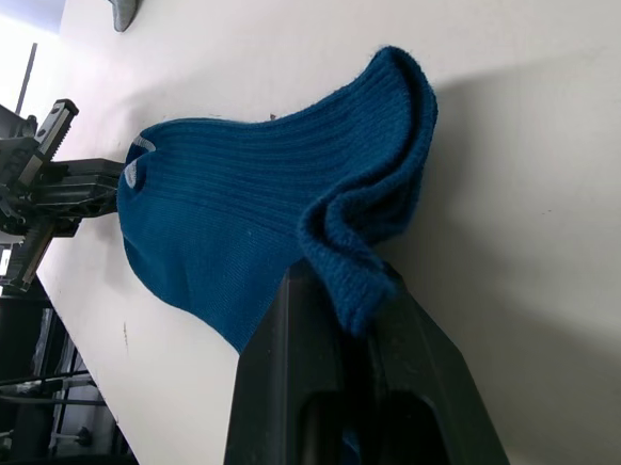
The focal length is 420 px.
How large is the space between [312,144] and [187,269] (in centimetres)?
7.8

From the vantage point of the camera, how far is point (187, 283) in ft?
0.537

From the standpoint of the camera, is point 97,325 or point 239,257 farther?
point 97,325

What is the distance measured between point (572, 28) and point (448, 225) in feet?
0.152

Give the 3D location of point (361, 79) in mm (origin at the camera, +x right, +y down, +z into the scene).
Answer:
(12, -37, 101)

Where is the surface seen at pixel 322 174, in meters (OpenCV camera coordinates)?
(0.003, -0.015, 0.111)

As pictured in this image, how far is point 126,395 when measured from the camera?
0.212 metres

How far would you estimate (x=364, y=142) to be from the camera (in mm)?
99

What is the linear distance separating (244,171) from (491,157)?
0.261ft

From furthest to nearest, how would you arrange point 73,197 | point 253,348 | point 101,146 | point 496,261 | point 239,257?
point 101,146 > point 73,197 > point 239,257 > point 496,261 > point 253,348

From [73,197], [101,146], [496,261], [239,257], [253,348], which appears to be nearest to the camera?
[253,348]

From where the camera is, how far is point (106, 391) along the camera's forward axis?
0.232 metres

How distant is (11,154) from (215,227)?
17.0 cm

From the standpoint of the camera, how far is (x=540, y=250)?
0.081m

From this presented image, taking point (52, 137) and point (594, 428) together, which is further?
point (52, 137)

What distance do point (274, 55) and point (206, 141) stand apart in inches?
1.68

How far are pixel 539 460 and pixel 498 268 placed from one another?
3.5 cm

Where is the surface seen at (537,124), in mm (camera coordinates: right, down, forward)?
(46, -22, 85)

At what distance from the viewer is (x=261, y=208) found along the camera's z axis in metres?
0.128

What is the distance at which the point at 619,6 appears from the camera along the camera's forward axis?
78 millimetres

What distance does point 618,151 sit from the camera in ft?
0.245

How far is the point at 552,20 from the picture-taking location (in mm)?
86

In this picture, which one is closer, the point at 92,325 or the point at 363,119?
the point at 363,119
